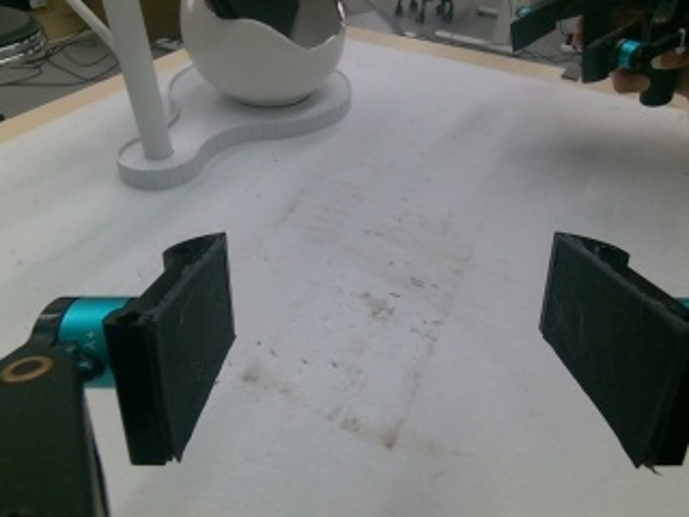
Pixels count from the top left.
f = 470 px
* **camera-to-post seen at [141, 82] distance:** 11.8 in
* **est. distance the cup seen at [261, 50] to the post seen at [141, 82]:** 3.6 in
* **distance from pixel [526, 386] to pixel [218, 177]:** 9.7 in
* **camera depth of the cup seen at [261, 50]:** 13.6 in
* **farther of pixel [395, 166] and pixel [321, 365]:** pixel [395, 166]
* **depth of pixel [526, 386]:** 8.6 in
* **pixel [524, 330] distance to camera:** 9.7 in
